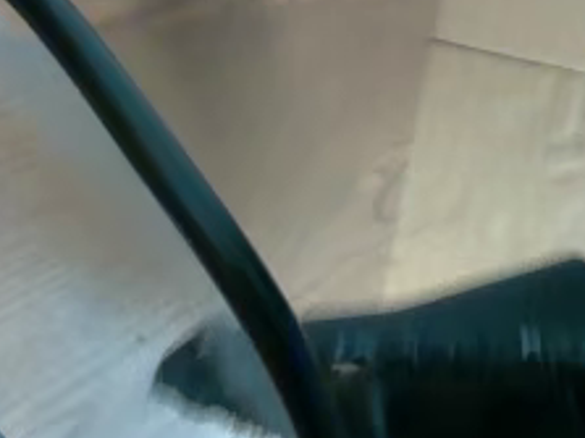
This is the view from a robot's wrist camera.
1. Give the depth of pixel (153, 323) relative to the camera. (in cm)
Looks like 45.0 cm.
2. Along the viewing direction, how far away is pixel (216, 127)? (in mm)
It's about 454 mm away.
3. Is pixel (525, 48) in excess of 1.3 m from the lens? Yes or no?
no
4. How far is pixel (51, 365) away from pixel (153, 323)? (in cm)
They're about 8.3 cm apart.
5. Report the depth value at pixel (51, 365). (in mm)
Approximately 373 mm.
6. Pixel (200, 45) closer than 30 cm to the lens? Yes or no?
no
